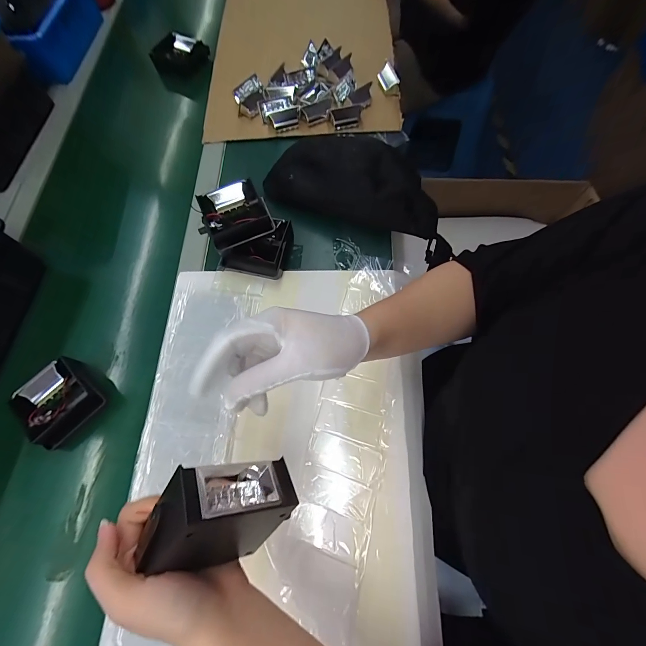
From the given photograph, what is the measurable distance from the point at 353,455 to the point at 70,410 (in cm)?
36.1

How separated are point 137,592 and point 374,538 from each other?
25.1cm

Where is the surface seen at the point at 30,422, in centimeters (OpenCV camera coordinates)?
(-37.7, 12.9, 41.1)

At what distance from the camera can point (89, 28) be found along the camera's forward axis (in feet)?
2.16

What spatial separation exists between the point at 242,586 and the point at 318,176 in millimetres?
486

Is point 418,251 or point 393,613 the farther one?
point 418,251

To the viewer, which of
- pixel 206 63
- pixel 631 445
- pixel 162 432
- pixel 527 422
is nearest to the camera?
pixel 631 445

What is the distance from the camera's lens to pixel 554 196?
2.597 feet

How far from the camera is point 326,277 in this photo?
0.49 meters

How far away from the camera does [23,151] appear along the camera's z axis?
0.58 m

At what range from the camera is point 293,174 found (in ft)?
1.60

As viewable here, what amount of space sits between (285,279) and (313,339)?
25.2cm

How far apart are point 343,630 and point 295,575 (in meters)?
0.07

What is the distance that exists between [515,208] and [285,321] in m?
0.85

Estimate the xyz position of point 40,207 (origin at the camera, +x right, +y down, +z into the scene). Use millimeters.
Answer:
(-448, -183, 506)

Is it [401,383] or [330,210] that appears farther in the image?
[330,210]

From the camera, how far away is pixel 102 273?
0.60 m

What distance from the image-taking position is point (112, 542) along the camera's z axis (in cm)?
22.3

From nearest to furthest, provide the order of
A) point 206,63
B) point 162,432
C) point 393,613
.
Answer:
point 393,613
point 162,432
point 206,63

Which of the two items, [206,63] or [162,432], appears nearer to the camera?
[162,432]

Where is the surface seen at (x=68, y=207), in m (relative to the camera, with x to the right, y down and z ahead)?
(-0.423, -0.192, 0.531)

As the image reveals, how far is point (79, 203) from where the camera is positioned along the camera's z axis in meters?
0.54

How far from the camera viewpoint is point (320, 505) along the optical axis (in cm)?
38.0
